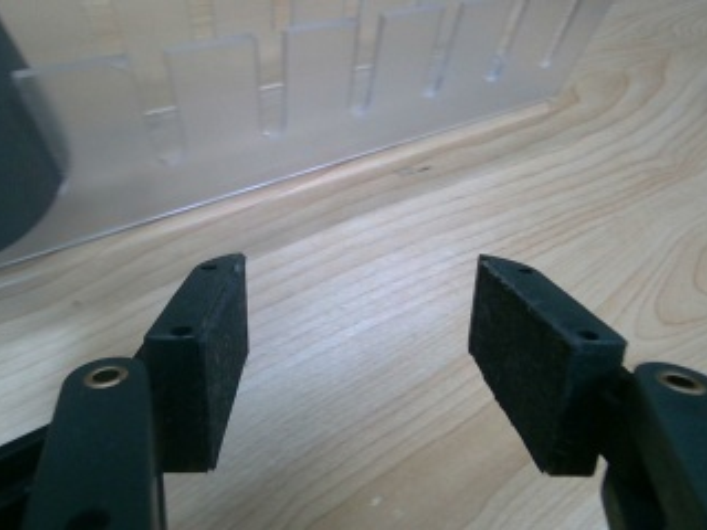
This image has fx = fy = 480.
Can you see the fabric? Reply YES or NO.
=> NO.
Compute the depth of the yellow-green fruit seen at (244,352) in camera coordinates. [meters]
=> Not in frame.
Locate a wooden table with one point.
=> (511,199)
